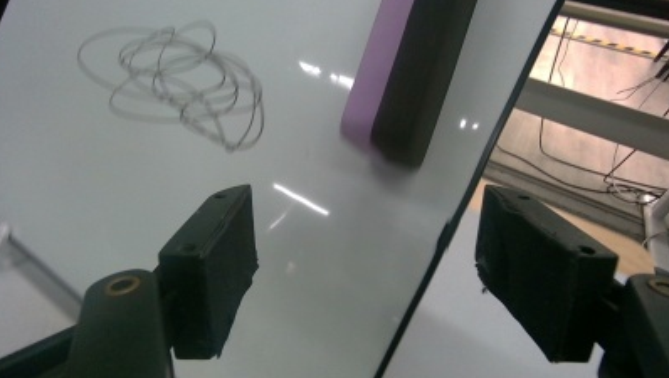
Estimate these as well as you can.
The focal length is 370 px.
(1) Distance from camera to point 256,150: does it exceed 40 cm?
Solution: No
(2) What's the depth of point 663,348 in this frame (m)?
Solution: Somewhere near 0.052 m.
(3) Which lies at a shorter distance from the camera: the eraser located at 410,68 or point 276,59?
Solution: The closer one is the eraser located at 410,68.
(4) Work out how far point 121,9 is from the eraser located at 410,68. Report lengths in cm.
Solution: I'd say 22.1 cm.
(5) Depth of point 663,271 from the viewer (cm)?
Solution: I'd say 122.7 cm.
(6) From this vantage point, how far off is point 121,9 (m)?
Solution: Approximately 0.256 m.
